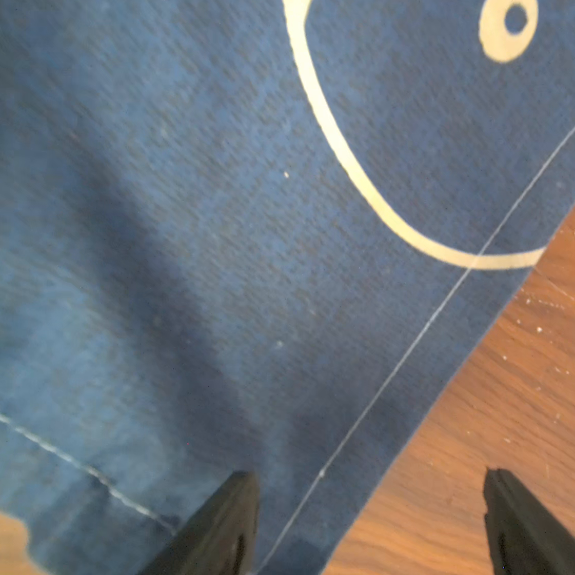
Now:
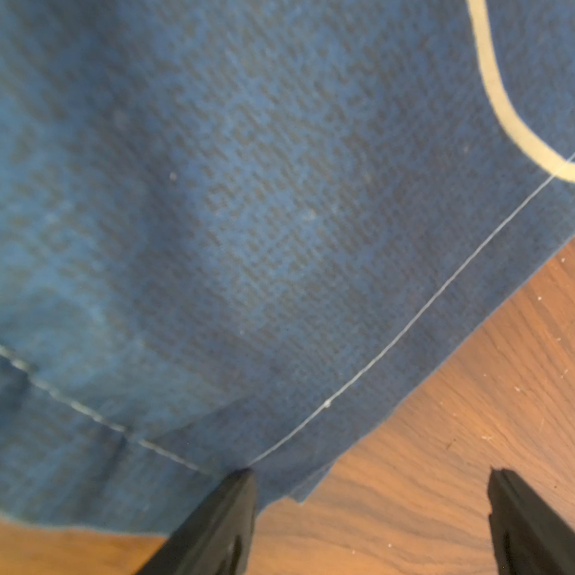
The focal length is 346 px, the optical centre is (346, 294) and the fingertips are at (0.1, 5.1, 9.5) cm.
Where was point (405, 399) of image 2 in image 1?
[394, 464]
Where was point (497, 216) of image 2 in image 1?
[430, 308]
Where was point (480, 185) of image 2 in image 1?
[408, 291]
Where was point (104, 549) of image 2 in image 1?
out of view
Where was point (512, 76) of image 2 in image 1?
[412, 215]
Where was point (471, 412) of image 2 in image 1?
[463, 467]
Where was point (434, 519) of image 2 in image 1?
[453, 574]
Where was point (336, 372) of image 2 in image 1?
[323, 447]
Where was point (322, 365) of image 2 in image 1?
[312, 445]
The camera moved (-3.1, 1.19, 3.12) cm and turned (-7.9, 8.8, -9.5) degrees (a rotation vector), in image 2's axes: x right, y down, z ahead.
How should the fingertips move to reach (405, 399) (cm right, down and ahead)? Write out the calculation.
In image 1: (394, 464)
Lens distortion: small
With the camera's turn undone = (394, 464) rotated by (7.9, -8.8, 9.5) degrees = (316, 409)
Shift in x = 316 - 405 = -89 px
Pixels from centre = 316 - 346 = -30 px
Depth = (focal length * move right - pixels from centre * move ahead) / shift = (346 * (-3.1) - (-30) * 3.12) / (-89) = (-1072.6 - (-93.6)) / (-89) = -979 / (-89) = 11.0 cm
Right of the camera ≈ 1.9 cm
Down from the camera ≈ 3.1 cm
From the fingertips = (right, down, depth) - fingertips = (1.9, 3.1, 11.0) - (0.1, 5.1, 9.5) = (1.8, -2.0, 1.5) cm
Between the fingers? no
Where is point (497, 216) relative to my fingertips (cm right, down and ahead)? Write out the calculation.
In image 1: (430, 308)
Lens distortion: small
With the camera's turn undone = (430, 308) rotated by (7.9, -8.8, 9.5) degrees = (376, 270)
Shift in x = 376 - 497 = -121 px
Pixels from centre = 376 - 346 = 30 px
Depth = (focal length * move right - pixels from centre * move ahead) / shift = (346 * (-3.1) - 30 * 3.12) / (-121) = (-1072.6 - 93.6) / (-121) = -1166.2 / (-121) = 9.6 cm
Right of the camera ≈ 4.2 cm
Down from the camera ≈ -2.0 cm
From the fingertips = (right, down, depth) - fingertips = (4.2, -2.0, 9.6) - (0.1, 5.1, 9.5) = (4.1, -7.1, 0.1) cm
Between the fingers? no
